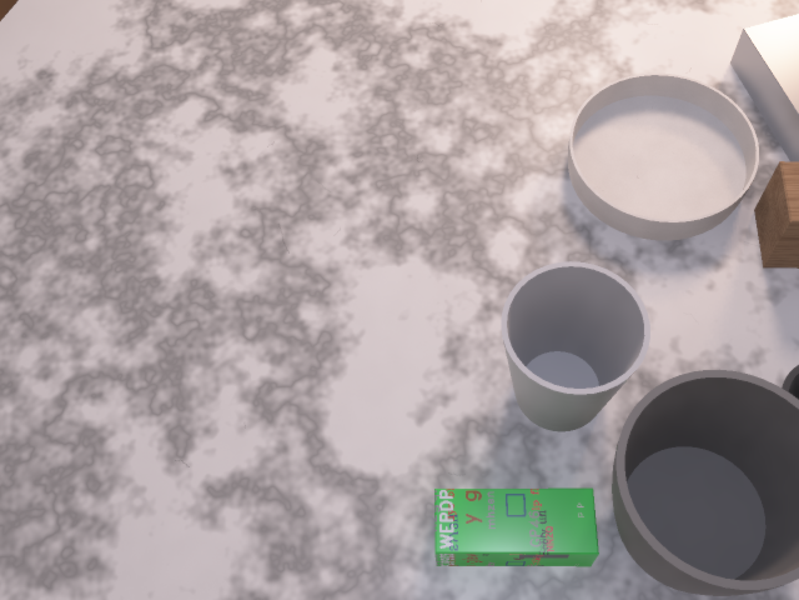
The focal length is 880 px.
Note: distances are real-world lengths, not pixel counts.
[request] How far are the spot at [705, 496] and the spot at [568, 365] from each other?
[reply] Roughly 4.2 inches
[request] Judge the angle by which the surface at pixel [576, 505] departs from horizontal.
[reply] Roughly 0 deg
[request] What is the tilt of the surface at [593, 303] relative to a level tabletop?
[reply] Roughly 82 deg
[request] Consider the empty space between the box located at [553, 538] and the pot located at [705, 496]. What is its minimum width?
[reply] Roughly 0.4 inches
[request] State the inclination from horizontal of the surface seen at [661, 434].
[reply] Roughly 80 deg
